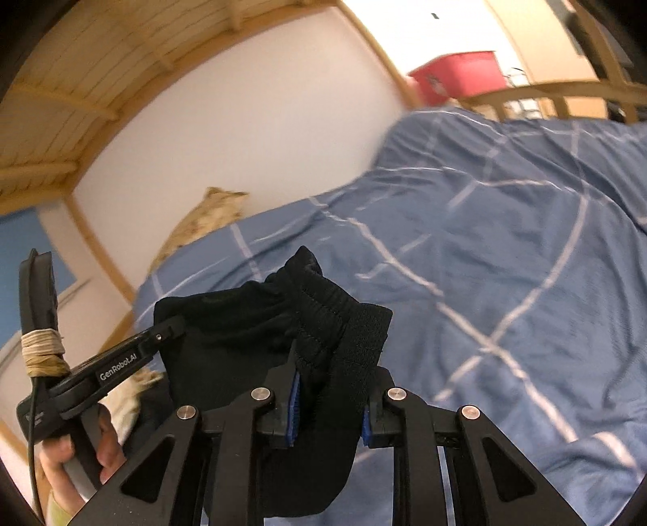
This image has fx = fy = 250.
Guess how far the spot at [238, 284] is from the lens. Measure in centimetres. 76.2
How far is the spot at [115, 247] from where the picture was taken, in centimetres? 101.4
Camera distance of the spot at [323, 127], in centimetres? 105.8
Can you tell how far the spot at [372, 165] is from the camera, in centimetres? 112.1
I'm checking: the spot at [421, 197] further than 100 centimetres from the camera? no
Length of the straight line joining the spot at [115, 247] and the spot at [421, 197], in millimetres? 1480
